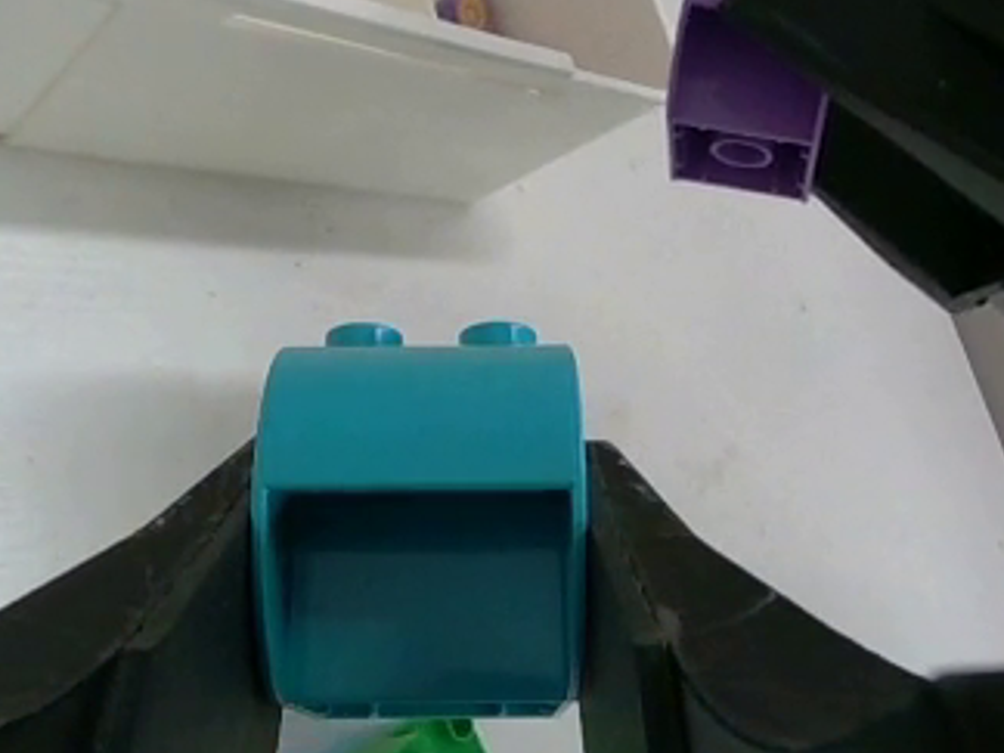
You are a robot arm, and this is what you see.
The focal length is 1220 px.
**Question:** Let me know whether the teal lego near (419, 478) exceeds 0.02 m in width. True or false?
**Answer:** True.

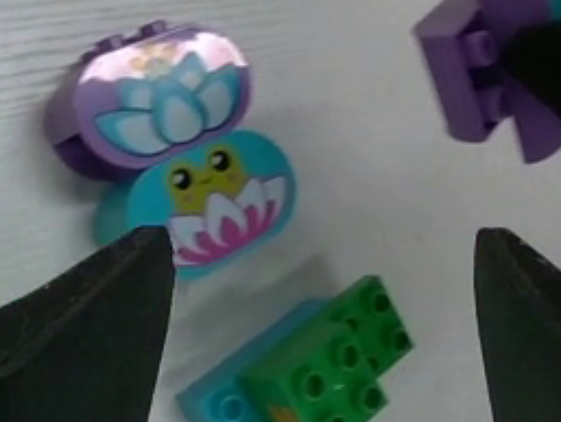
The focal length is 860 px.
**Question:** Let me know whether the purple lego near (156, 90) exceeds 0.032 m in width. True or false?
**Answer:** True.

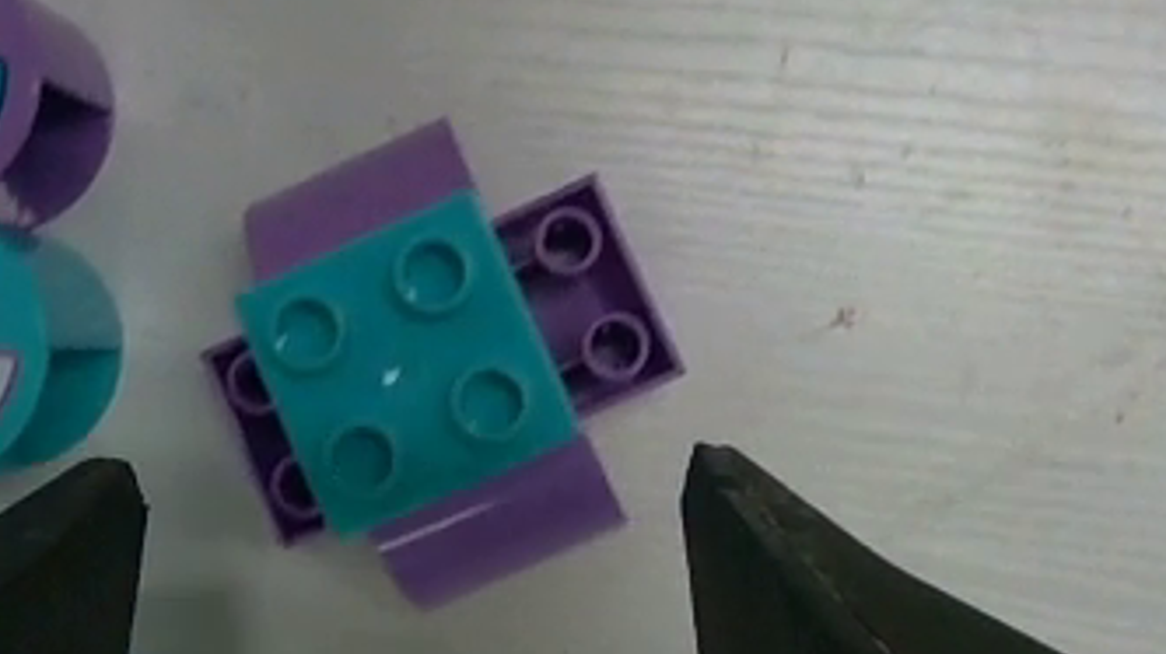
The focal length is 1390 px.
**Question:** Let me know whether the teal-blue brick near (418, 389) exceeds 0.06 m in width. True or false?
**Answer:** False.

